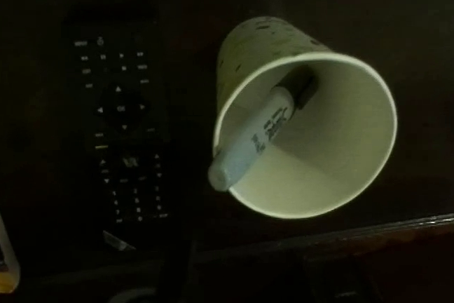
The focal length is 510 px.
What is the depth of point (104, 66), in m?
0.296
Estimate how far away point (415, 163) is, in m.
0.398
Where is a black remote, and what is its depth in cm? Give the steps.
Pixel: (114, 46)
Opposite edges: (85, 137), (167, 128)
Size in pixels = sqrt((167 - 85)^2 + (137 - 128)^2) = 82 px
True size: about 5.1 cm
Depth = focal length * true size / size in pixels = 510 * 5.1 / 82 = 31.7 cm
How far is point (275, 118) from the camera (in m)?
0.265
